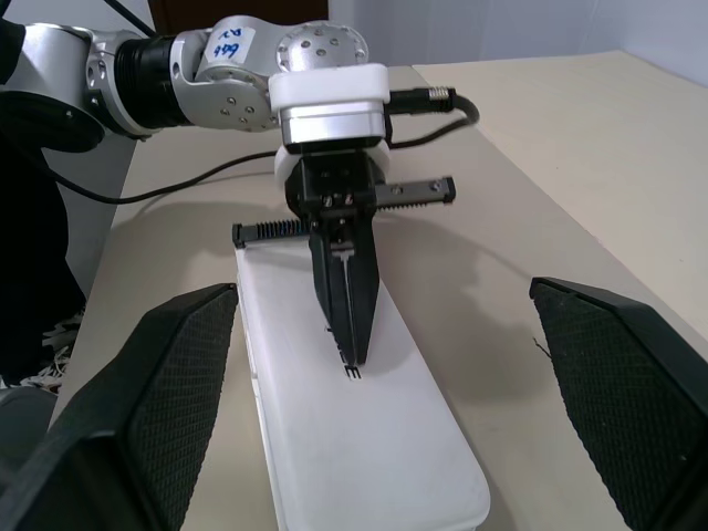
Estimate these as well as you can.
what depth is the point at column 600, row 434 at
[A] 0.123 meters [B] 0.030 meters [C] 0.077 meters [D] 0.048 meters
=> C
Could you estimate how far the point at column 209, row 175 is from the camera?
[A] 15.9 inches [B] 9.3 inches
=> A
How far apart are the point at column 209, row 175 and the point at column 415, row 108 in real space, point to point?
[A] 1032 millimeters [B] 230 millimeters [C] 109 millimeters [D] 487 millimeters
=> B
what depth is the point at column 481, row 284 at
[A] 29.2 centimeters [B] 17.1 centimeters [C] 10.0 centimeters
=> A
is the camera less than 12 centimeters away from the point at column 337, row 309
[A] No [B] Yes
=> A
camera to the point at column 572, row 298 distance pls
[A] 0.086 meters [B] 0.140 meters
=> A
